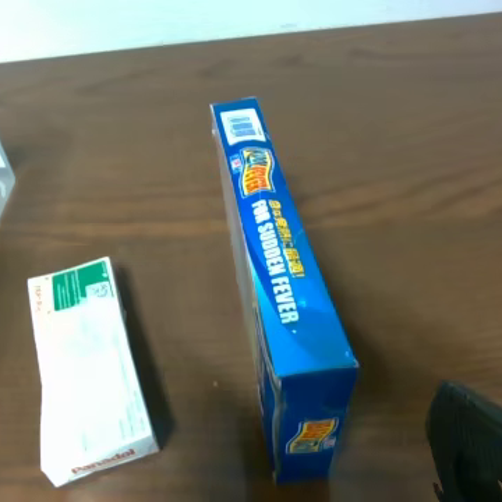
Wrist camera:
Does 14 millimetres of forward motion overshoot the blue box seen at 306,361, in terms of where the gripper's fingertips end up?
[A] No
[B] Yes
[A] No
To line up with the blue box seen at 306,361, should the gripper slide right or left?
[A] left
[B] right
[B] right
